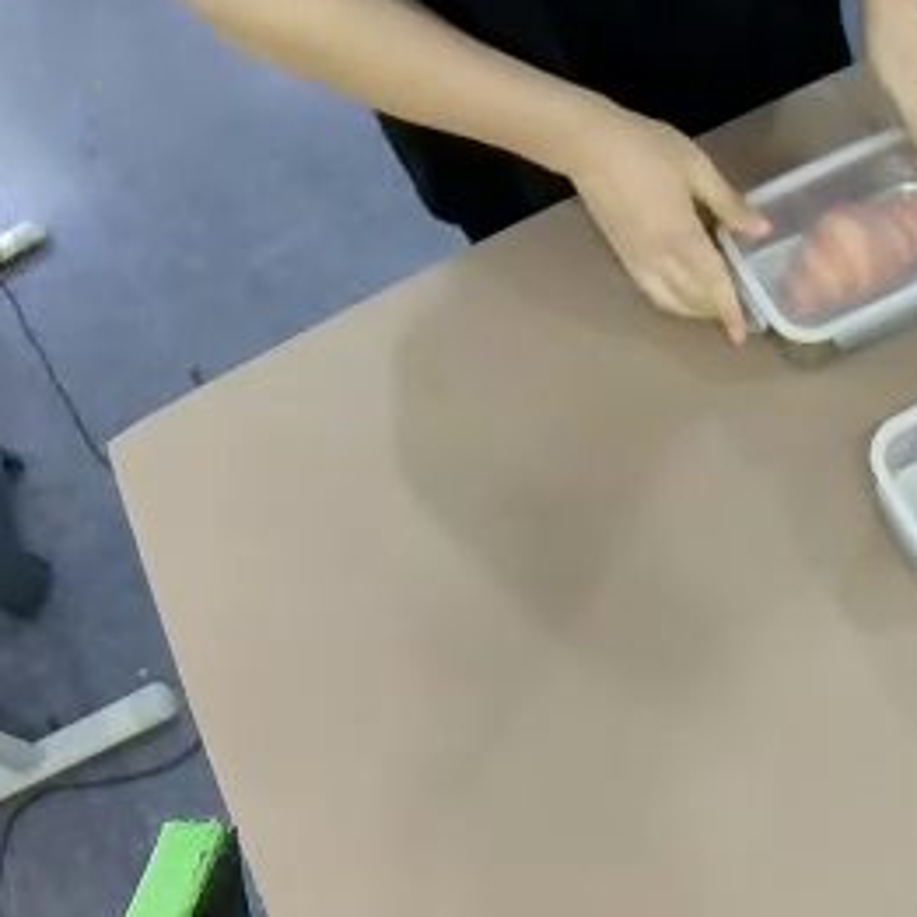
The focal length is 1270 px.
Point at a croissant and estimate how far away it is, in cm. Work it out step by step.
Pixel: (859, 253)
Endpoints: (841, 208), (883, 293)
Size in pixels = √((883 − 841)² + (293 − 208)²) = 95 px
Physical size ≈ 6.8 cm
Distance from the camera = focal length × physical size / size in pixels = 1270 × 6.8 / 95 = 90.9 cm
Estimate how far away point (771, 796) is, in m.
0.780
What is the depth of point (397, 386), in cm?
93.6
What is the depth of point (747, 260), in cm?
92.7
